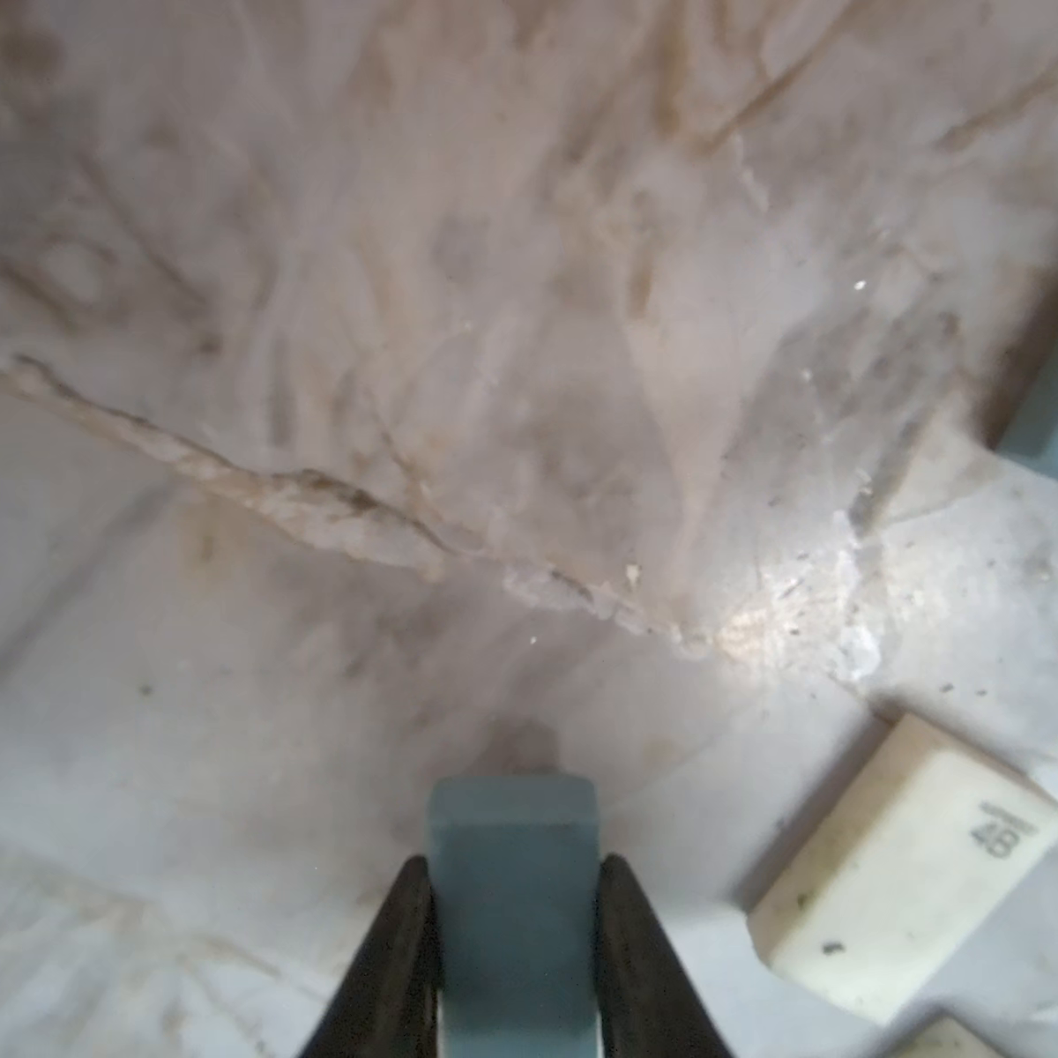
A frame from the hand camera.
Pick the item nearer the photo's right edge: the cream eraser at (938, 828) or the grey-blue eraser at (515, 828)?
the cream eraser
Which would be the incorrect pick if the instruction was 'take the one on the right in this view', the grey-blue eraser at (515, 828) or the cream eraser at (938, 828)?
the grey-blue eraser
